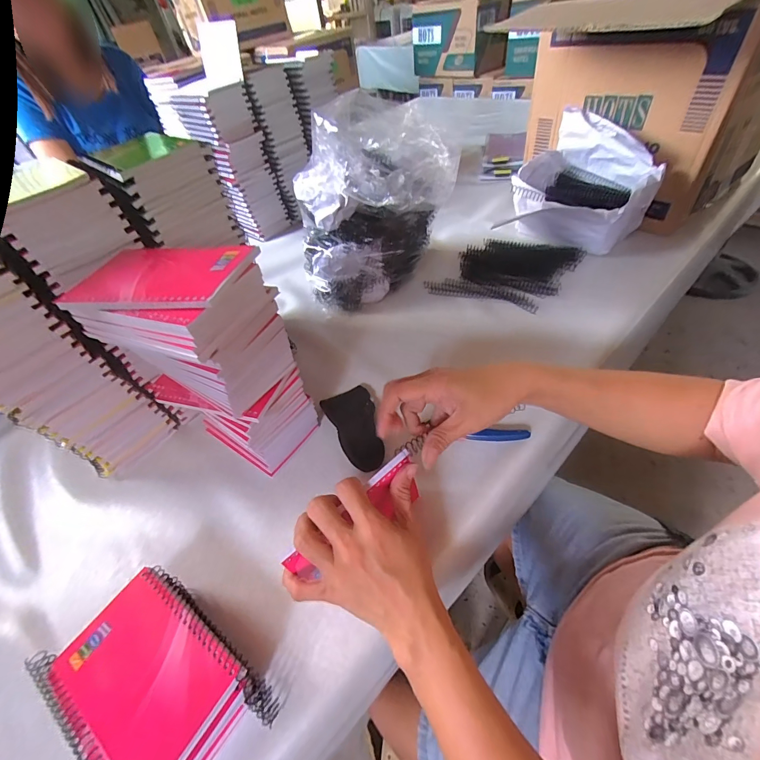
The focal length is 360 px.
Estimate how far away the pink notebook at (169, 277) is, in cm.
27.3
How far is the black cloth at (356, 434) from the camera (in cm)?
43.2
